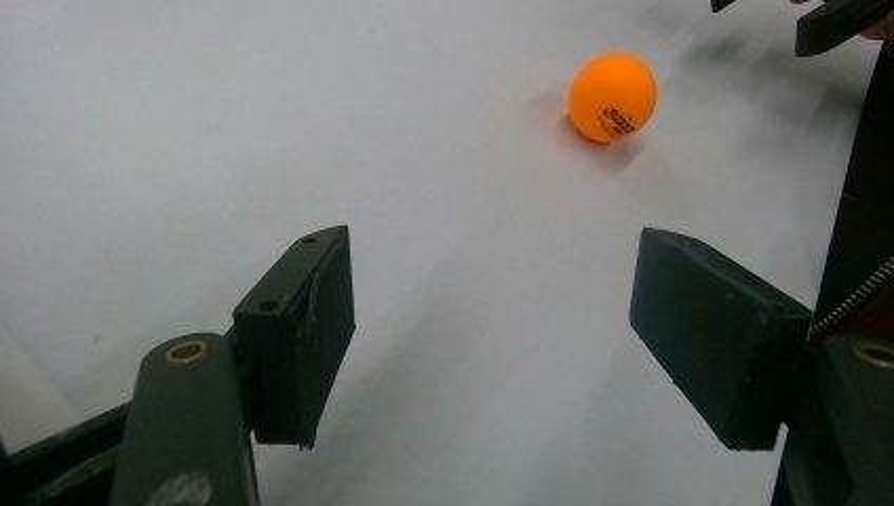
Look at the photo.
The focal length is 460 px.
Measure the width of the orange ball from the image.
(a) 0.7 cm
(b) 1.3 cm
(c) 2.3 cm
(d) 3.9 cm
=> d
